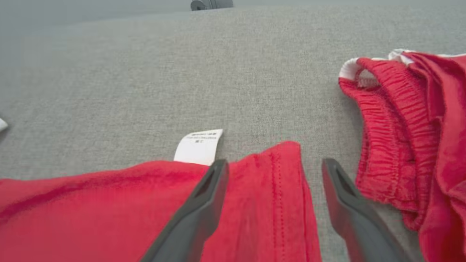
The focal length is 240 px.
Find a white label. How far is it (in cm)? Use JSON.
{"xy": [196, 148], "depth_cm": 16.1}
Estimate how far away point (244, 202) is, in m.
0.141
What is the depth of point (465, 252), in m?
0.097
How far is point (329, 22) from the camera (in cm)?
25.3
